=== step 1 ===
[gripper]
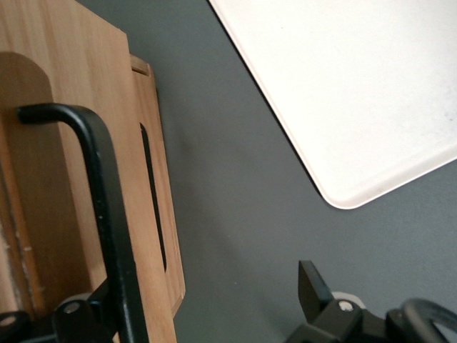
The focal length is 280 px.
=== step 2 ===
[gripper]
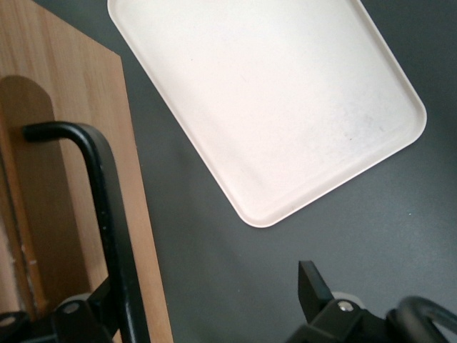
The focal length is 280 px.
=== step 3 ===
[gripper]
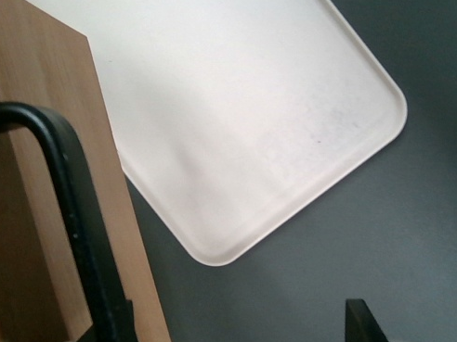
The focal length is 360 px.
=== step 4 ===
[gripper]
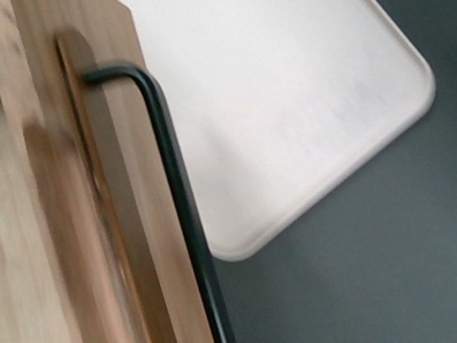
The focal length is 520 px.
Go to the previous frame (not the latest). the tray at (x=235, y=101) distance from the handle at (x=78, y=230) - 282 millimetres
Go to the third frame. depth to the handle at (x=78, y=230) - 111 millimetres
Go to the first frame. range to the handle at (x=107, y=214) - 107 millimetres
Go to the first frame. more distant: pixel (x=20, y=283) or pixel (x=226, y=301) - pixel (x=226, y=301)
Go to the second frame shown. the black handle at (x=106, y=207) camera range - 110 millimetres
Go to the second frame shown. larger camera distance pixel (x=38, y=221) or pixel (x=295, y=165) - pixel (x=295, y=165)
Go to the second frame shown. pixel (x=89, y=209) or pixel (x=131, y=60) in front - pixel (x=89, y=209)
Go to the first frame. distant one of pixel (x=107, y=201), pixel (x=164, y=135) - pixel (x=164, y=135)
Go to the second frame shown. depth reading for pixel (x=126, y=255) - 116 millimetres
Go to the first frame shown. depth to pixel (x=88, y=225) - 145 millimetres
